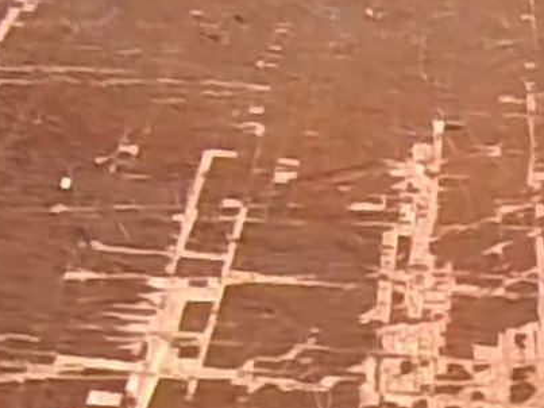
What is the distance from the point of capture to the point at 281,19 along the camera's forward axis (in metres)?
0.350

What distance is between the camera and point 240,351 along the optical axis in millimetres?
257

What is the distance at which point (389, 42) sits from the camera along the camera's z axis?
338mm

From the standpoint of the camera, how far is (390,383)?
0.245 meters

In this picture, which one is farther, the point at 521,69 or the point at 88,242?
the point at 521,69

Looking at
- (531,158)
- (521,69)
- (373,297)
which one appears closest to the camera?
(373,297)

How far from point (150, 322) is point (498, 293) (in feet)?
0.293

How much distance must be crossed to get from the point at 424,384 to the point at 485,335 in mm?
21

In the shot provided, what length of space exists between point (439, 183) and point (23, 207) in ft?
0.387

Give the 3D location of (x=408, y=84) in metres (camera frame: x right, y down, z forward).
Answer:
(0.044, -0.039, 0.322)

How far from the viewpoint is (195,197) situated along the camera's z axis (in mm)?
296

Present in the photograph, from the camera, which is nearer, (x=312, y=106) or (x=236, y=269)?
(x=236, y=269)

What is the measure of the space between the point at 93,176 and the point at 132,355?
67 millimetres

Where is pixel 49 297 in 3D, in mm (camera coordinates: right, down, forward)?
(-56, 24, 276)

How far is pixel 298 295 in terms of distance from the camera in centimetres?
26.6

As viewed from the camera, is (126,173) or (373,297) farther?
(126,173)

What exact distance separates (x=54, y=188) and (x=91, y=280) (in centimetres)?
3.8

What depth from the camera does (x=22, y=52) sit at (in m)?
0.351

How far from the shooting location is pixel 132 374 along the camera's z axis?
0.839 feet

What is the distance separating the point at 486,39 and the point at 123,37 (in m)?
0.124

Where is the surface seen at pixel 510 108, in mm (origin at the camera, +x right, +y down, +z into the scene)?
(75, -30, 308)

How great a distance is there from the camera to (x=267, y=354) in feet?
0.836

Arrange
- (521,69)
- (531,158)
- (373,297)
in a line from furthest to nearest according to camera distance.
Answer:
(521,69) → (531,158) → (373,297)
